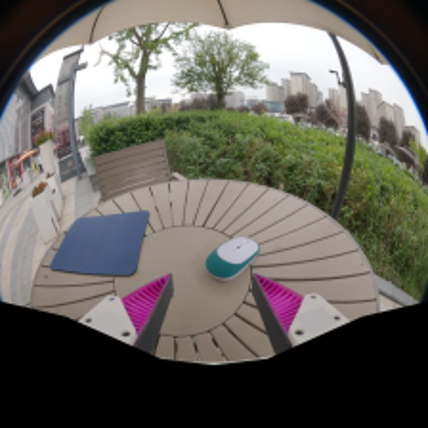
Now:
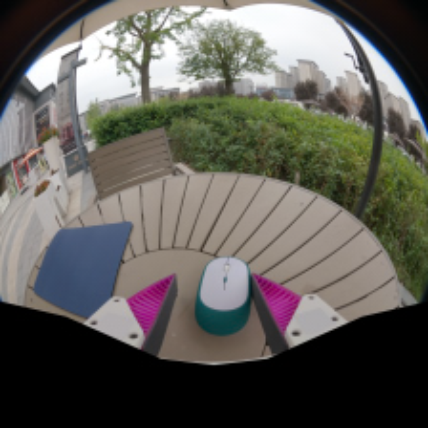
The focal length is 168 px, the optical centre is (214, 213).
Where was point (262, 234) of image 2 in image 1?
[245, 217]
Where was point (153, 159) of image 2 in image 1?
[153, 168]
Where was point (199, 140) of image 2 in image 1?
[191, 152]
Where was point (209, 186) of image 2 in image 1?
[205, 188]
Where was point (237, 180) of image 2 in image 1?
[227, 184]
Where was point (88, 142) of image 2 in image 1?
[82, 148]
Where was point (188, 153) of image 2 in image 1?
[179, 165]
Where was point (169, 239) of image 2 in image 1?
[179, 221]
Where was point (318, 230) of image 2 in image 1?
[286, 216]
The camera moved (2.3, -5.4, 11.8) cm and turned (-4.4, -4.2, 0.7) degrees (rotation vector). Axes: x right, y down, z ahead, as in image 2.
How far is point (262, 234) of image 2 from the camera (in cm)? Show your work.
Same point in image 1: (245, 217)
Lens distortion: small
Without the rotation = (245, 217) rotated by (4.4, 4.2, -0.7) degrees = (258, 204)
Parallax in y = 204 - 234 = -30 px
Pixels from centre = 204 - 213 = -9 px
Depth = (focal length · move down - pixels from centre · move ahead) / parallax = (168 · (-5.4) - (-9) · 11.8) / (-30) = (-907.2 - (-106.2)) / (-30) = -801 / (-30) = 26.7 cm
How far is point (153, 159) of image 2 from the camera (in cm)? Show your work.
Same point in image 1: (153, 168)
Lens distortion: too large to triangulate
Depth ≈ 84.9 cm
